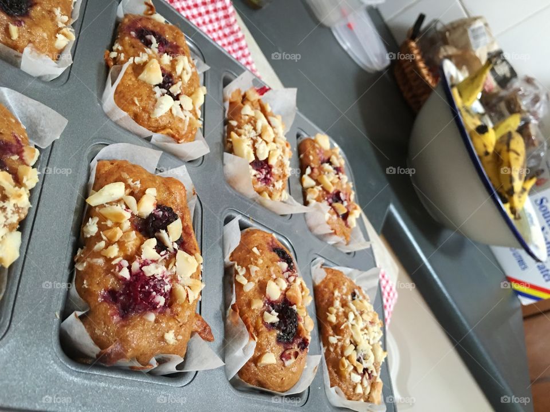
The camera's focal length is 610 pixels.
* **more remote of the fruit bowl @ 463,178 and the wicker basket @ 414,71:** the wicker basket
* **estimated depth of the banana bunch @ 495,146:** 83.9 centimeters
